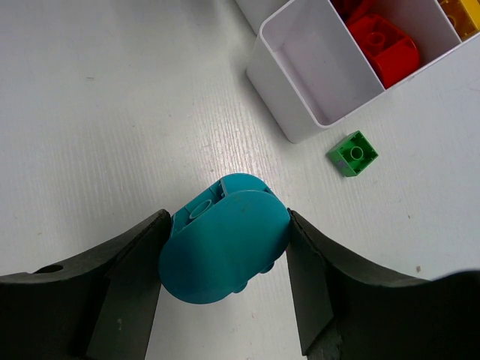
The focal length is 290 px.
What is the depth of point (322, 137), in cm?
29.8
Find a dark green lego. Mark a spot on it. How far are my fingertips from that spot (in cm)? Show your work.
Where the fingertips would meet: at (227, 217), depth ≈ 14.9 cm
Dark green lego: at (354, 153), depth ≈ 28.9 cm
Forward = object depth - fingertip depth = 28.9 - 14.9 = 14.0 cm
Right of the fingertips ≈ 11.9 cm
Down from the fingertips ≈ -4.7 cm
Straight-line distance = sqrt(forward^2 + right^2 + down^2) = sqrt(14.0^2 + 11.9^2 + (-4.7)^2) = 19.0 cm
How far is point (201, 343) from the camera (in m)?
0.268
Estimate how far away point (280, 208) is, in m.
0.127
